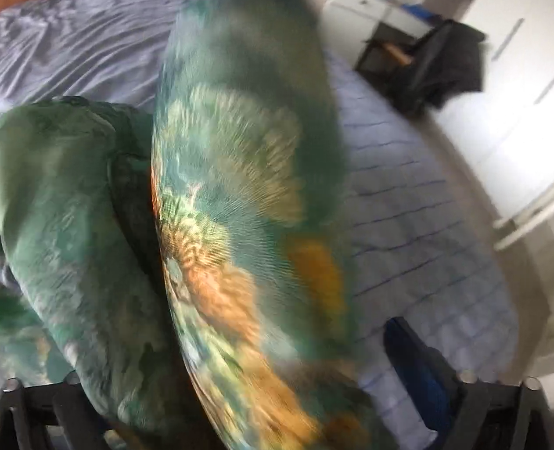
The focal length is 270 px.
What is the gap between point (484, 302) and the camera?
377 mm

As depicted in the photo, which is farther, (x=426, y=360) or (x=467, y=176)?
(x=467, y=176)

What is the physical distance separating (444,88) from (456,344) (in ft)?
5.990

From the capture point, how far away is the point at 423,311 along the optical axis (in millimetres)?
323

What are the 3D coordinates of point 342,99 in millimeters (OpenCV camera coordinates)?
(140, -272, 531)

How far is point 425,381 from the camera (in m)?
0.067

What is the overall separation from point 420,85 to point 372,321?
166.6cm

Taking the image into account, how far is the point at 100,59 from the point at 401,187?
2.216 ft

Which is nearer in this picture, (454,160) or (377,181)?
(377,181)

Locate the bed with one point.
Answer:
[413,232]

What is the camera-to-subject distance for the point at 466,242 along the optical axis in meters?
0.437

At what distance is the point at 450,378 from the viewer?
6.1cm

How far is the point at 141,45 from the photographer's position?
0.496 metres

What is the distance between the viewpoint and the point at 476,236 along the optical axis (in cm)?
46.1

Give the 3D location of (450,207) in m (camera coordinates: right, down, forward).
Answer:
(0.349, -0.042, 0.469)

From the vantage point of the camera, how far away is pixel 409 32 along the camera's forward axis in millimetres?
1215

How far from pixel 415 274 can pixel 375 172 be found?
0.175 meters

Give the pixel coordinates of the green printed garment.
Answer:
[67,232]

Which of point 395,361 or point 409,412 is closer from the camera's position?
point 395,361
